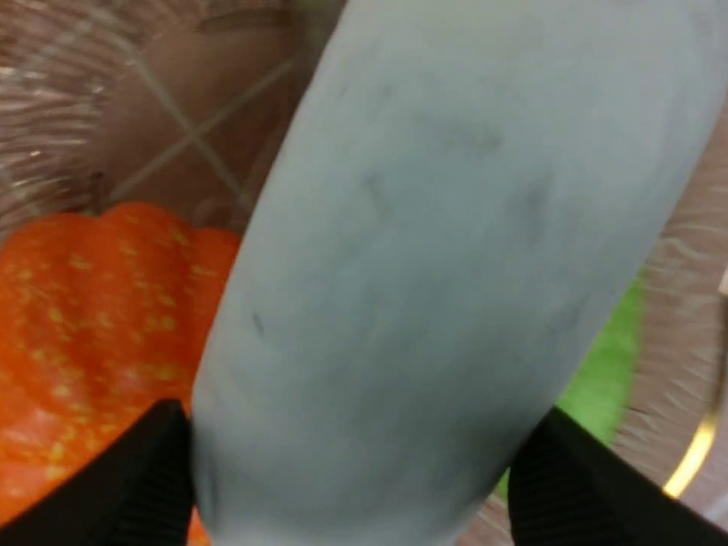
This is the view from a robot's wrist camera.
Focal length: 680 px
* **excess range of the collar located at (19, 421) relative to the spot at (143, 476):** Not in the image
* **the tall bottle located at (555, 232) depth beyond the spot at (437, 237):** No tall bottle visible
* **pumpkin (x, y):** (56, 342)
